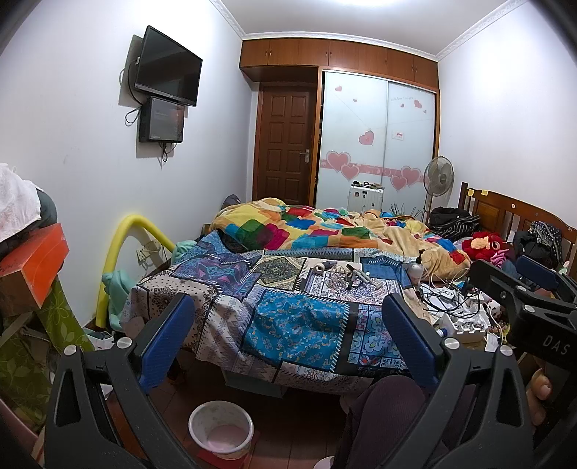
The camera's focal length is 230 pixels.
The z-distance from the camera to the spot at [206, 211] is 217.5cm.
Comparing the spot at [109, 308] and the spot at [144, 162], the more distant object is the spot at [144, 162].
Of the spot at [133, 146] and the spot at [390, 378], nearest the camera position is the spot at [390, 378].
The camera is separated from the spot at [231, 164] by 263.2cm.
